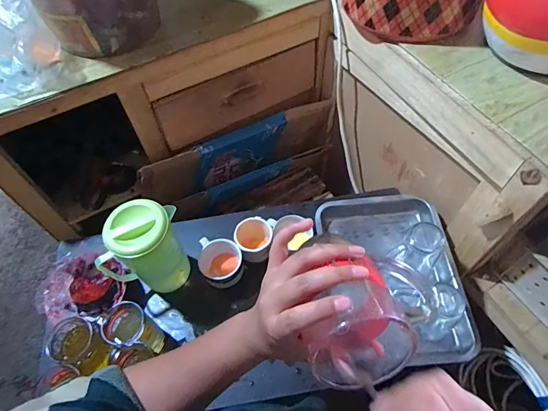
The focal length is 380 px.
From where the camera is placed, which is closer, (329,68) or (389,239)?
(389,239)

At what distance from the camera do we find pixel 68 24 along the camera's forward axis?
686mm

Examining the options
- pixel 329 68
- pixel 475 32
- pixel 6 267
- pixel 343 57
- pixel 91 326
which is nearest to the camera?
pixel 91 326

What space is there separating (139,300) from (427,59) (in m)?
0.72

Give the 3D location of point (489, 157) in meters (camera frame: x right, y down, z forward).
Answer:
(0.358, -0.079, 0.632)

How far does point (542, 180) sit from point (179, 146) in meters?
0.72

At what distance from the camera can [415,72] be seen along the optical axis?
2.273ft

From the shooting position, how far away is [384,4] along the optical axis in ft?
2.22

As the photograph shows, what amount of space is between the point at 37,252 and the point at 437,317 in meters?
1.89

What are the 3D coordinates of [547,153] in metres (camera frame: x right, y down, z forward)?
(0.405, -0.077, 0.562)

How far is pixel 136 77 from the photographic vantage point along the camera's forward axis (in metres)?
0.75

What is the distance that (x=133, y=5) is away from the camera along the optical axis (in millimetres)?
703

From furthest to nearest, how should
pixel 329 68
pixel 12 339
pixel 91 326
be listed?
pixel 12 339 → pixel 329 68 → pixel 91 326

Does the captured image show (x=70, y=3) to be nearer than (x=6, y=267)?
Yes

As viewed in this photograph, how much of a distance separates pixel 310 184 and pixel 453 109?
1.581 feet

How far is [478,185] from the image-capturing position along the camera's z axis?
0.70 metres

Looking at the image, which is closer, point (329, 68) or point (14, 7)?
point (14, 7)

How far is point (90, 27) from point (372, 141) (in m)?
0.70

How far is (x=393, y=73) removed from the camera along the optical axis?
2.481 ft

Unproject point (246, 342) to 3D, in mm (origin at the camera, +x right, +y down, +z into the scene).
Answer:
(-26, 130, 362)

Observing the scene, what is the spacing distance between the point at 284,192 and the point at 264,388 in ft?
1.75

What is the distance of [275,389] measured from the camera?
697 millimetres

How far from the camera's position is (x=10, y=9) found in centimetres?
65.5
